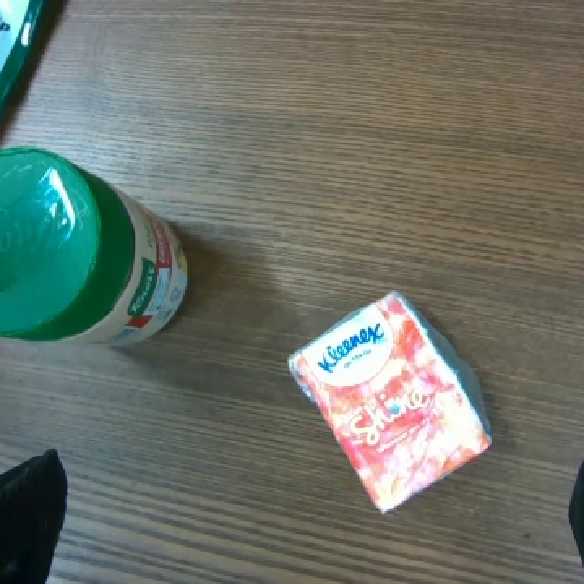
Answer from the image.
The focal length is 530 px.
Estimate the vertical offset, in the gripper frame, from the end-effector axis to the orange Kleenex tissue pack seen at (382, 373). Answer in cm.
4.7 cm down.
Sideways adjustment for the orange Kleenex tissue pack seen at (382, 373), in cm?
2.5 cm to the right.
